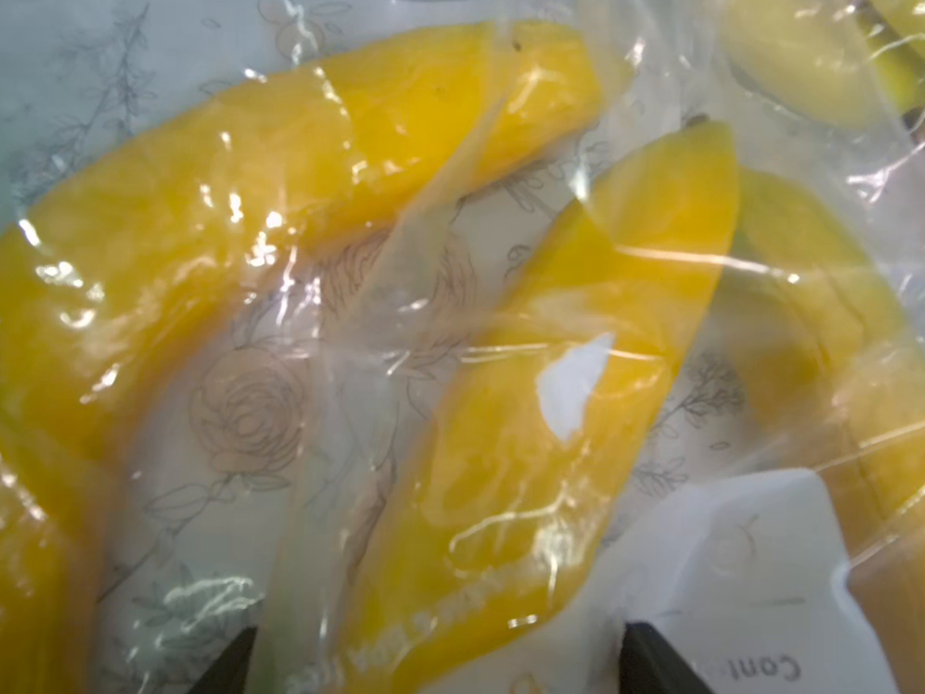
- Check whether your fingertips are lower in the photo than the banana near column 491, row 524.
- yep
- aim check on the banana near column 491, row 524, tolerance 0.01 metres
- nope
